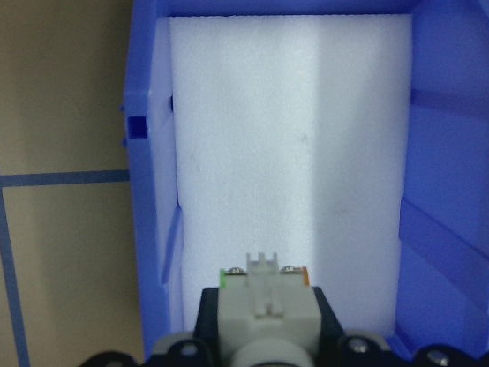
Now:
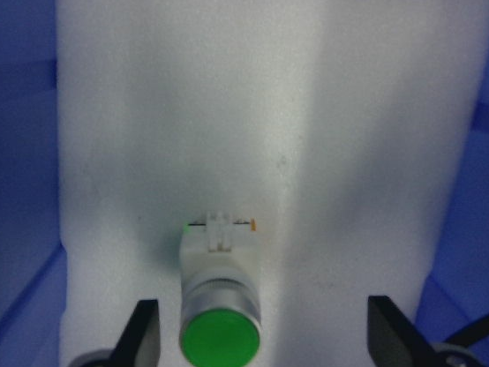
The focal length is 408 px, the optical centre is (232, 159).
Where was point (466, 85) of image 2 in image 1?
[402, 84]
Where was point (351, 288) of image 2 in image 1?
[353, 213]
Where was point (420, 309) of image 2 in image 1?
[397, 222]
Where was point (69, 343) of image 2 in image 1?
[185, 268]
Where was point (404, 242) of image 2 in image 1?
[381, 180]
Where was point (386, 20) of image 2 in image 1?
[351, 54]
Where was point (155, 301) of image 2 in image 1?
on the gripper
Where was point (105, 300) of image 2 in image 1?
[206, 237]
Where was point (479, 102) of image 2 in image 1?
[411, 93]
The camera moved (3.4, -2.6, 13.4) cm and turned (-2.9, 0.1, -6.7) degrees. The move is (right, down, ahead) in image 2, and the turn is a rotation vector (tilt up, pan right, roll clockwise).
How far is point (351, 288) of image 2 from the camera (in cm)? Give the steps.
Match in image 1: (353, 213)
Lens distortion: small
Corrected for the turn = (353, 213) rotated by (2.9, -0.1, 6.7) degrees = (346, 206)
Parallax in y = 206 - 288 = -82 px
Pixels from centre = 206 - 159 = 47 px
Depth = (focal length * move down - pixels from centre * move ahead) / parallax = (408 * (-2.6) - 47 * 13.4) / (-82) = (-1060.8 - 629.8) / (-82) = -1690.6 / (-82) = 20.6 cm
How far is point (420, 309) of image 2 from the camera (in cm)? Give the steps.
Match in image 1: (397, 222)
Lens distortion: small
Corrected for the turn = (397, 222) rotated by (2.9, -0.1, 6.7) degrees = (388, 220)
Parallax in y = 220 - 309 = -89 px
Pixels from centre = 220 - 159 = 61 px
Depth = (focal length * move down - pixels from centre * move ahead) / parallax = (408 * (-2.6) - 61 * 13.4) / (-89) = (-1060.8 - 817.4) / (-89) = -1878.2 / (-89) = 21.1 cm
